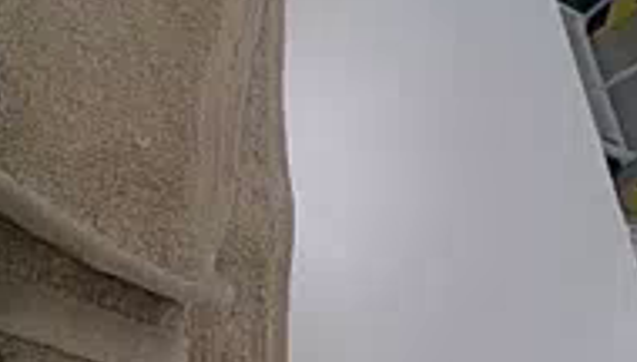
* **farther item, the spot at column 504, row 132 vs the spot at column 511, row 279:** spot at column 504, row 132
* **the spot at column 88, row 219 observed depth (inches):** 8.6
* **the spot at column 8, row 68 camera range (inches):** 8.9
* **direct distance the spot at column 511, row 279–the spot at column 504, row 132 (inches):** 3.8
